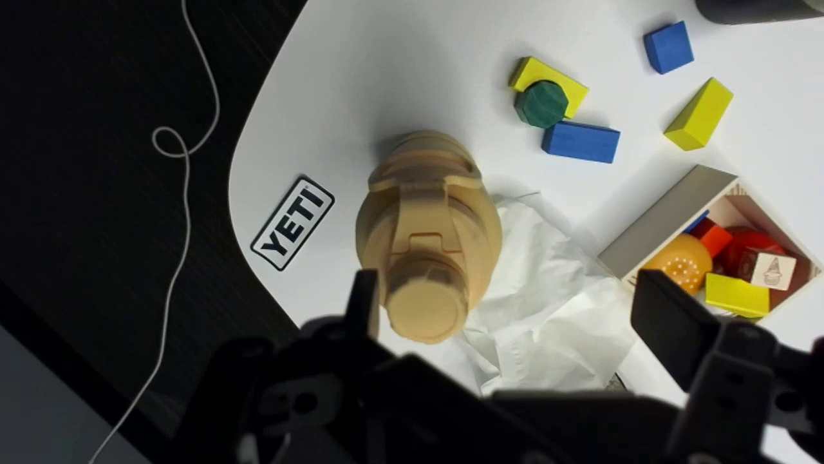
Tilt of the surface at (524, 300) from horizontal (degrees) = 30
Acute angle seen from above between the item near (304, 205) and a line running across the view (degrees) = 53
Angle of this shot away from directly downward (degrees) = 19
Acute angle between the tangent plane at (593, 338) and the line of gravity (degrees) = 61
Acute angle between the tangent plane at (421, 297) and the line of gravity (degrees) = 89
